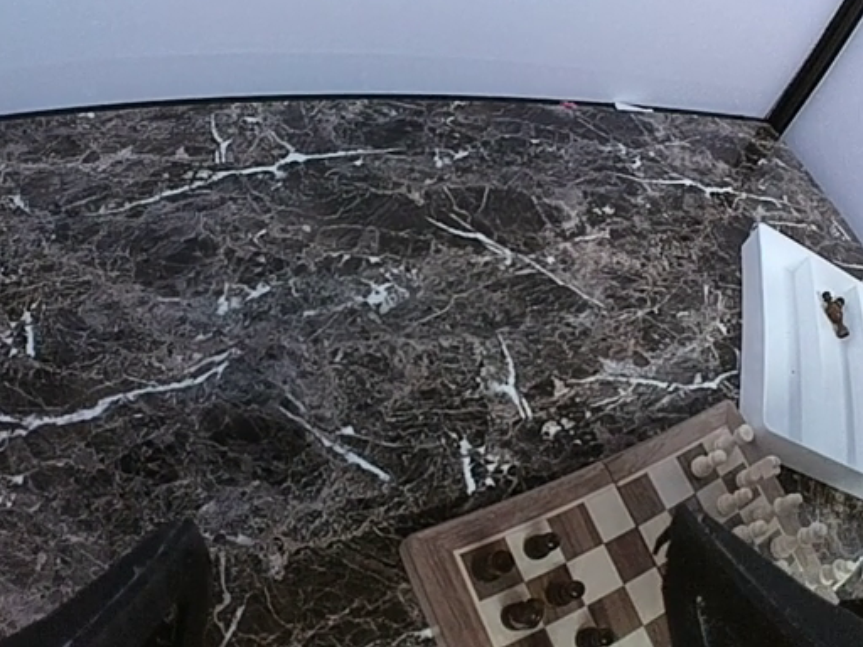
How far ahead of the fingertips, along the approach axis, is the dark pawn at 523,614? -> 10.3 centimetres
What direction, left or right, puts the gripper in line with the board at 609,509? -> right
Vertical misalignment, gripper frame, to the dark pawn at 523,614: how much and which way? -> down by 20.3 centimetres
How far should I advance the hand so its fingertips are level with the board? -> 17.7 centimetres
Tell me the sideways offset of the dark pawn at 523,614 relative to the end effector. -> right by 5.1 centimetres
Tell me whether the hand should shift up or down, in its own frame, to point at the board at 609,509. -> down
